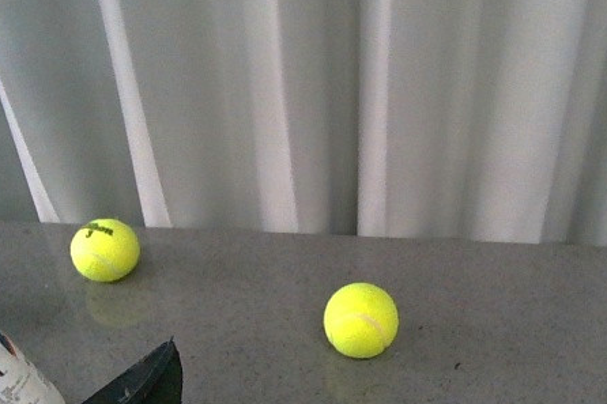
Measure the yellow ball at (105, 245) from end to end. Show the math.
Physical span ≈ 6.5 cm
Edges: (105, 219), (105, 280)
Apparent span = 280 − 219 = 61 px
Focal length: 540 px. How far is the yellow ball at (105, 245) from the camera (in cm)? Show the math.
Distance = focal length × physical span ÷ apparent span = 540 × 6.5 ÷ 61 = 57.5 cm
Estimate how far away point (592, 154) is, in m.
0.66
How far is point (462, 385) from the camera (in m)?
0.47
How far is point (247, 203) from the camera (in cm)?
71.6
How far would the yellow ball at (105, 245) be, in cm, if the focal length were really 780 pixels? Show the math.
Distance = focal length × physical span ÷ apparent span = 780 × 6.5 ÷ 61 = 83.1 cm
